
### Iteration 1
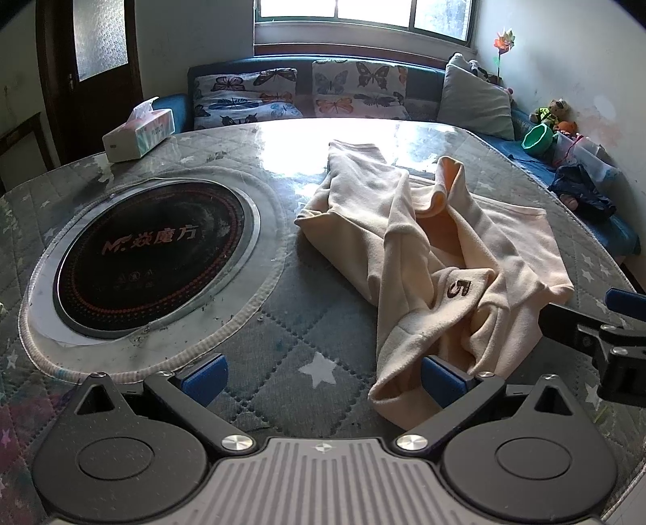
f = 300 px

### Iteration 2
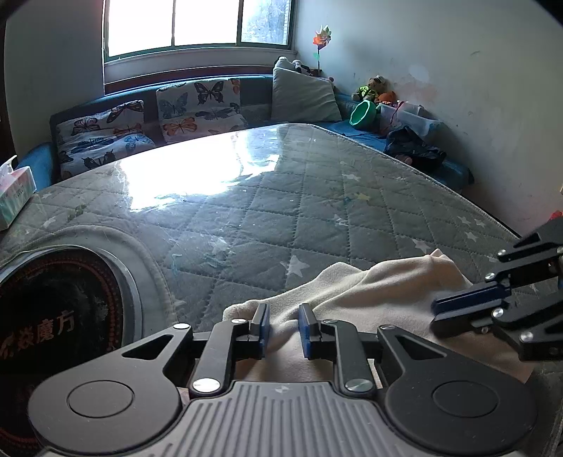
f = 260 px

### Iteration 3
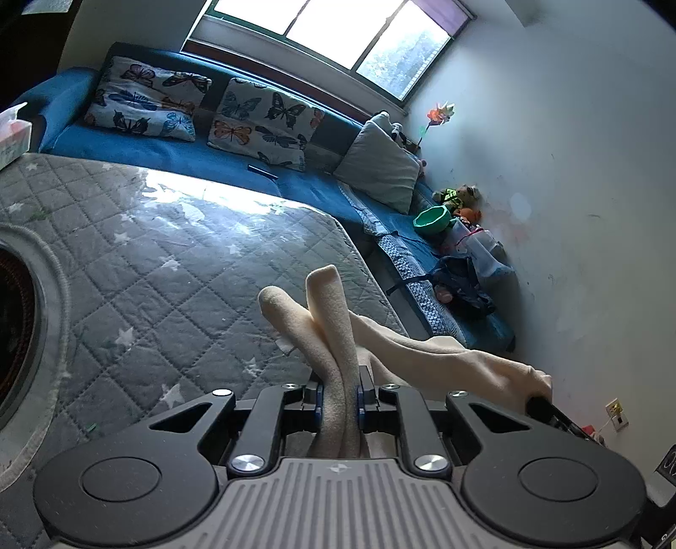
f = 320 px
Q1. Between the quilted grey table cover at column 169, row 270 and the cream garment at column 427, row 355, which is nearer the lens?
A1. The cream garment, I think.

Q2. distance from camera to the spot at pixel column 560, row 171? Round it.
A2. 1.54 metres from the camera.

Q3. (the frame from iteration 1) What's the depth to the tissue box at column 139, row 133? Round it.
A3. About 0.38 metres from the camera.

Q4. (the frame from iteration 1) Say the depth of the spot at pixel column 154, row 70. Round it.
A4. Looks like 1.36 metres.

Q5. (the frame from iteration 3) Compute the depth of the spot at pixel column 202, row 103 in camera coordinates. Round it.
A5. Close to 1.37 metres.

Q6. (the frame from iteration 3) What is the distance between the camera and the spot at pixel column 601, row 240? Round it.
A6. Roughly 1.33 metres from the viewpoint.

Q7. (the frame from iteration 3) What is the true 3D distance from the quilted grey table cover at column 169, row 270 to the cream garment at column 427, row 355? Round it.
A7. That's roughly 0.29 metres.

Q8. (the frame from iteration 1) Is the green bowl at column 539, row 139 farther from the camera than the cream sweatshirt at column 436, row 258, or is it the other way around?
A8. The green bowl.

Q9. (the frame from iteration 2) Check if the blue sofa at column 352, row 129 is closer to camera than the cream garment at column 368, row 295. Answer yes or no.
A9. No.

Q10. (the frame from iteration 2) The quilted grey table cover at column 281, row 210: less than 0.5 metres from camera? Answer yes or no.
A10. Yes.

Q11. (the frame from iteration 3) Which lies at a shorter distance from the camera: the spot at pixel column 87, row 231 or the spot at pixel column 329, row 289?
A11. The spot at pixel column 329, row 289 is closer to the camera.

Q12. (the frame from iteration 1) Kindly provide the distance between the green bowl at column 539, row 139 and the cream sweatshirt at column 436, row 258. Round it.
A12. The distance is about 1.95 metres.

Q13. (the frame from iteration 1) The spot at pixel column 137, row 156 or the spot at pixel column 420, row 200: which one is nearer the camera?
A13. The closer one is the spot at pixel column 420, row 200.

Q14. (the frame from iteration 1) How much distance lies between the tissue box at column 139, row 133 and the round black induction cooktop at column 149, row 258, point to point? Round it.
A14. Just about 0.30 metres.

